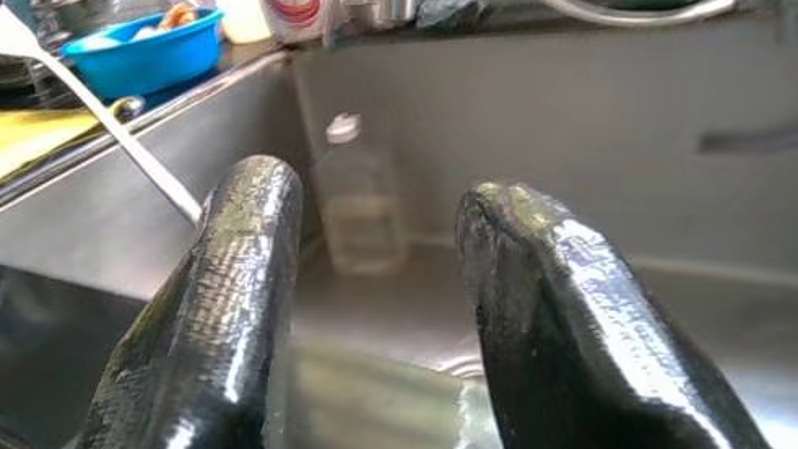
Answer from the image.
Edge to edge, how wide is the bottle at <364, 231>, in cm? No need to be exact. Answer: around 8 cm
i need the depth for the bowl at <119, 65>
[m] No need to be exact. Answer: around 0.59 m
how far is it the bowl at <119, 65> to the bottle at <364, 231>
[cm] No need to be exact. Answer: around 28 cm
